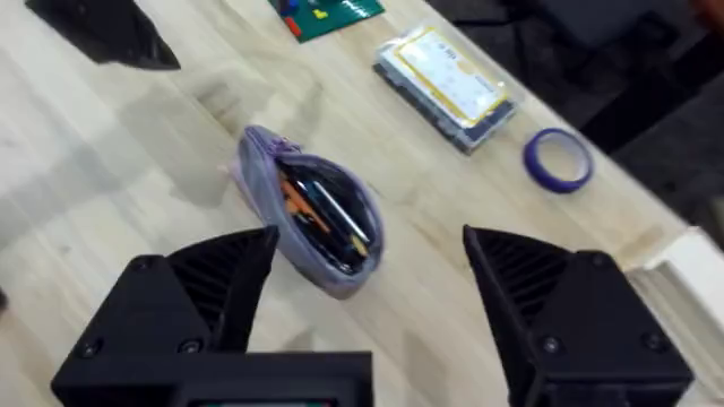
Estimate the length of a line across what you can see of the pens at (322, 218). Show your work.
Actual span ≈ 14.6 cm
Endpoints: (277, 160), (357, 263)
Span in the image = √((357 - 277)² + (263 - 160)²) = 130 px
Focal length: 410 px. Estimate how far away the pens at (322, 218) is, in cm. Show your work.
Distance from the camera = focal length × actual span / span in the image = 410 × 14.6 / 130 = 46.0 cm
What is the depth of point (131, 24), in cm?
26.9
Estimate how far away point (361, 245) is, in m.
0.464
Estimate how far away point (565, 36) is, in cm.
145.6
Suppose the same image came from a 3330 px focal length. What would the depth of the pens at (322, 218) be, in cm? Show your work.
Distance from the camera = focal length × actual span / span in the image = 3330 × 14.6 / 130 = 374.0 cm
